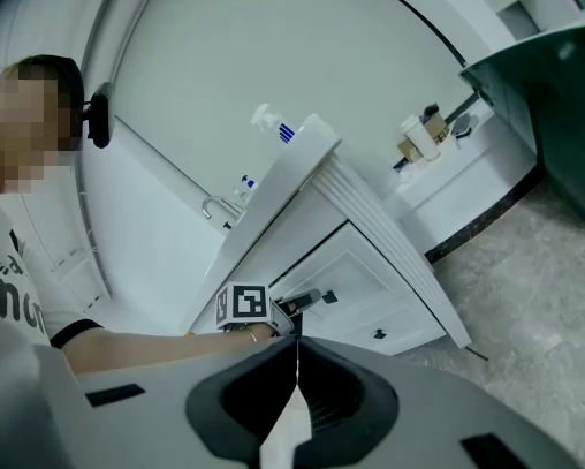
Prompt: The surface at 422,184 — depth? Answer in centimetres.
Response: 59.3

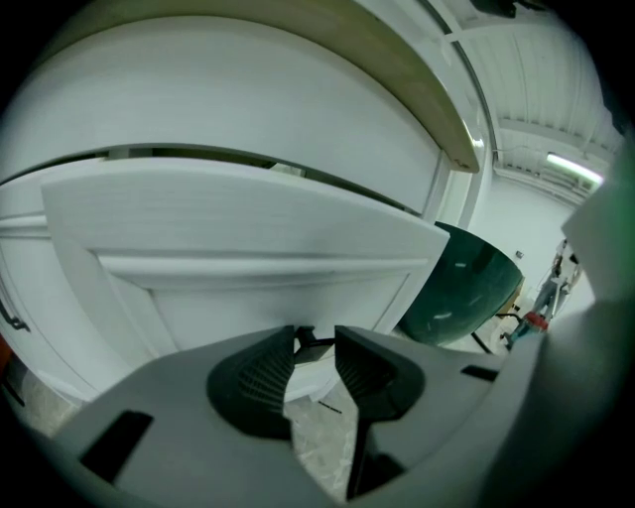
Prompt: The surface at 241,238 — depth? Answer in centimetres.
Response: 7.2

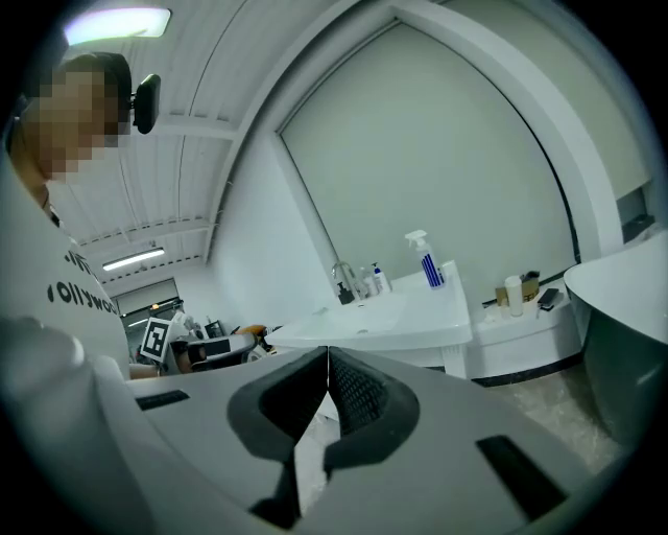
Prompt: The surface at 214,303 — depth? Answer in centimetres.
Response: 335.6

